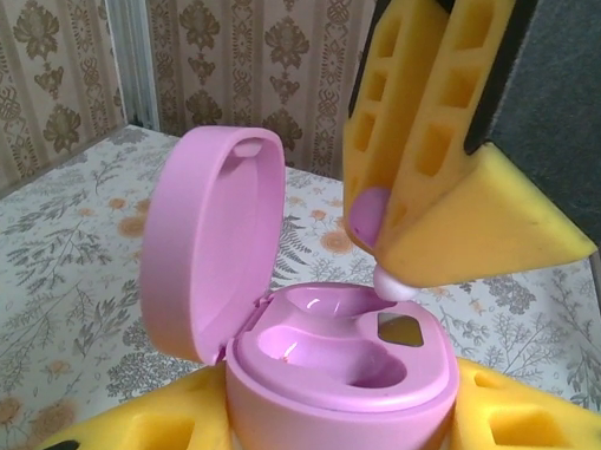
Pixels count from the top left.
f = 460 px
**Please tell me the depth of the point at (511,340) as seen from the camera. Tell me briefly.**
The camera is 0.45 meters from the point at (511,340).

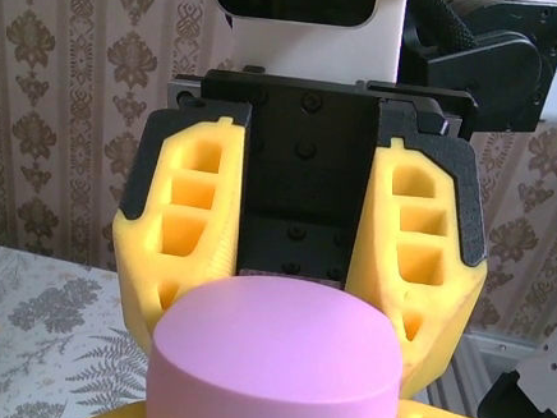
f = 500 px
**Please tell me the depth of the point at (147,253) as seen from the camera. Tell me briefly.**
The camera is 0.11 meters from the point at (147,253).

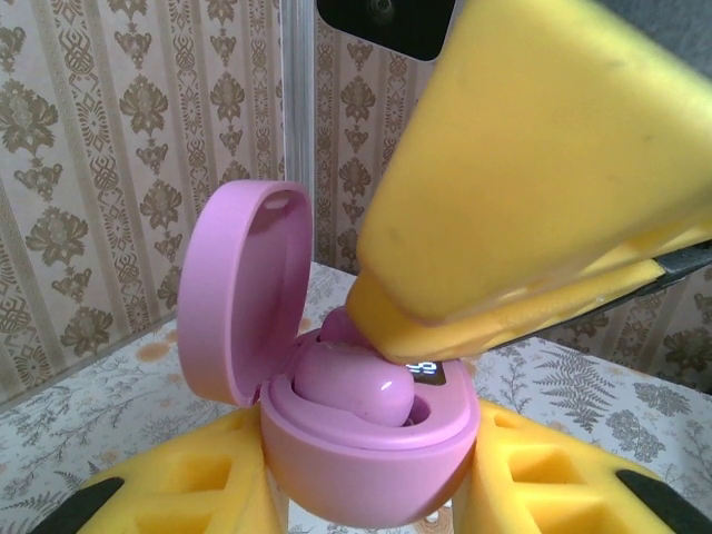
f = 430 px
**Please tell me the depth of the point at (235,401) as seen from the camera. Tell me briefly.**
The camera is 0.07 meters from the point at (235,401).

